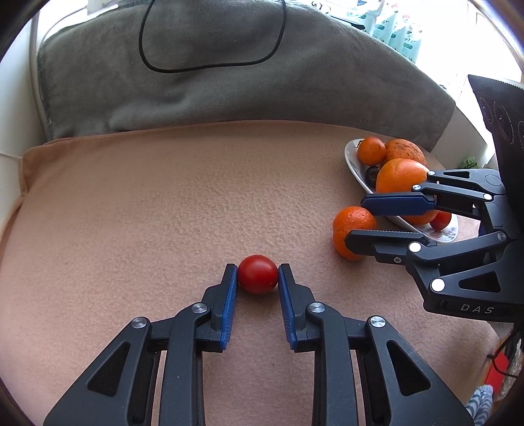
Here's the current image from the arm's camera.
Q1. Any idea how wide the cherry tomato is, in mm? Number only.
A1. 24

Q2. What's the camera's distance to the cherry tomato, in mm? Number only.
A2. 109

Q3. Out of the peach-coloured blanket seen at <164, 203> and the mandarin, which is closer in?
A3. mandarin

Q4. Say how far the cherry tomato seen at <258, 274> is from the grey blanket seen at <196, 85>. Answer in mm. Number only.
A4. 215

